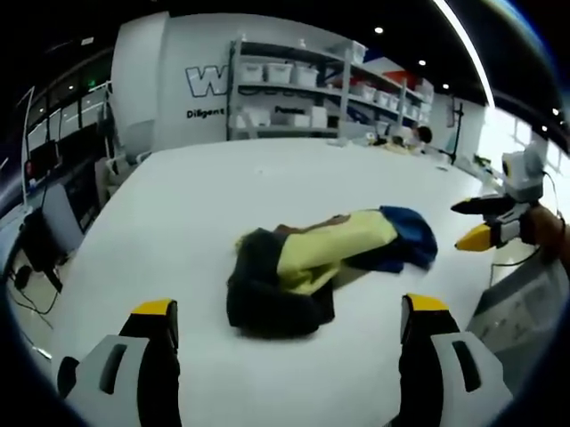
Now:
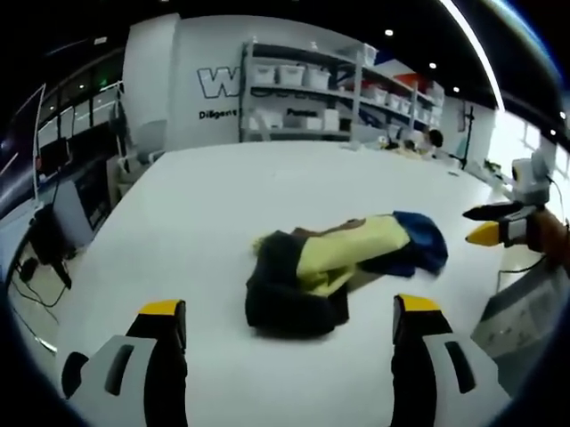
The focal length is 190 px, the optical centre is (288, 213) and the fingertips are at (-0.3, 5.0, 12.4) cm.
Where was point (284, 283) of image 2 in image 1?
[264, 281]
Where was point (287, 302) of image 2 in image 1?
[268, 301]
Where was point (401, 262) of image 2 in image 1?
[388, 258]
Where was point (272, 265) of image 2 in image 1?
[252, 263]
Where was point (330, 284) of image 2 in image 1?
[314, 281]
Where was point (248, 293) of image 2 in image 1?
[229, 291]
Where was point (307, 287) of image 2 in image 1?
[288, 286]
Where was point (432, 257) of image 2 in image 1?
[421, 252]
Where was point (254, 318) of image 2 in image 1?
[235, 317]
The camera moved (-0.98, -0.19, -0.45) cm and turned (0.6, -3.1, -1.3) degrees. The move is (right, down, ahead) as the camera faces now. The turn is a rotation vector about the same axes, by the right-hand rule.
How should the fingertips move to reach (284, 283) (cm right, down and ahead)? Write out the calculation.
In image 1: (264, 281)
Lens distortion: too large to triangulate
Estimated depth ≈ 17.1 cm
Right of the camera ≈ -0.4 cm
Down from the camera ≈ 6.6 cm
Offset = (right, down, depth) - fingertips = (-0.4, 6.6, 17.1) - (-0.3, 5.0, 12.4) = (-0.1, 1.6, 4.7) cm
Is that point where the fingertips would close? no
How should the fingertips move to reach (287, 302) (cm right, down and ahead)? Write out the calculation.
In image 1: (268, 301)
Lens distortion: too large to triangulate
Estimated depth ≈ 15.8 cm
Right of the camera ≈ -0.1 cm
Down from the camera ≈ 8.1 cm
Offset = (right, down, depth) - fingertips = (-0.1, 8.1, 15.8) - (-0.3, 5.0, 12.4) = (0.2, 3.1, 3.4) cm
Is that point where the fingertips would close? no
